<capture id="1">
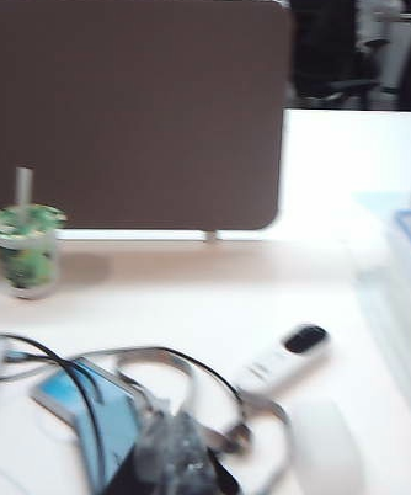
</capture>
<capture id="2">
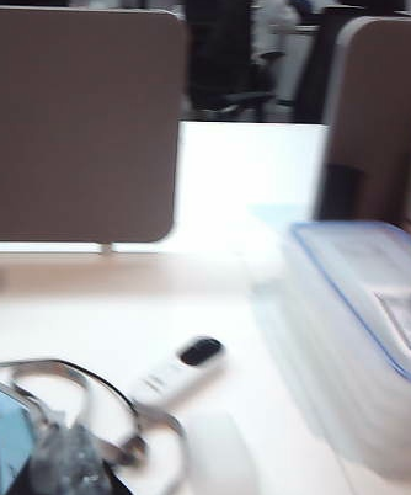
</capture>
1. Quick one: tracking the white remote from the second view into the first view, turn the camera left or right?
Right
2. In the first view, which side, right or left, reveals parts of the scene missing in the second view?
Left
